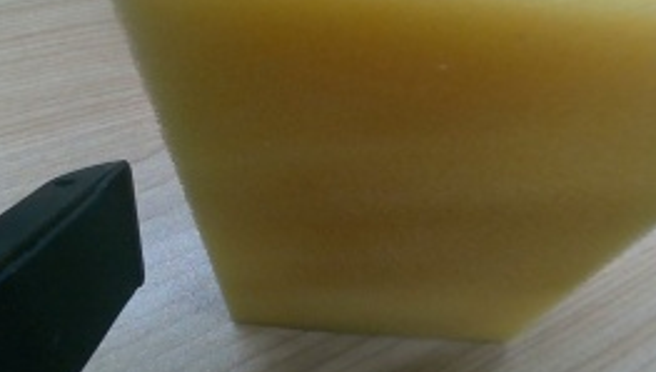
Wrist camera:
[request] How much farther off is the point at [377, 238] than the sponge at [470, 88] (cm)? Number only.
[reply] 3.4
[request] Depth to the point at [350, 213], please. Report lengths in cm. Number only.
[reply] 8.0
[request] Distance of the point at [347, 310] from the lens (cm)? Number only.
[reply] 12.2
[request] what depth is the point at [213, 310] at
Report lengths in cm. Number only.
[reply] 13.9
